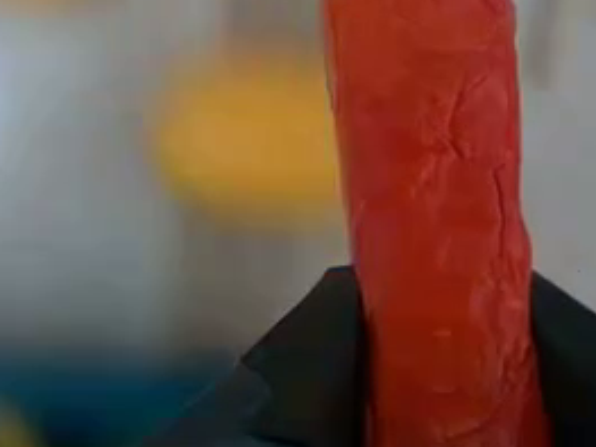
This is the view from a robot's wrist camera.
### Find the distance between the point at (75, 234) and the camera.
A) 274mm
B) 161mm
A

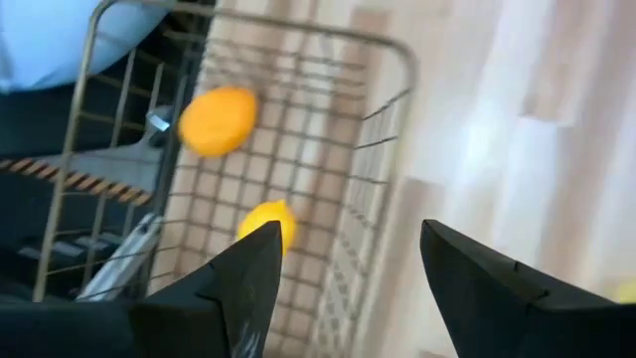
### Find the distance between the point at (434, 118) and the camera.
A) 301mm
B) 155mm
A

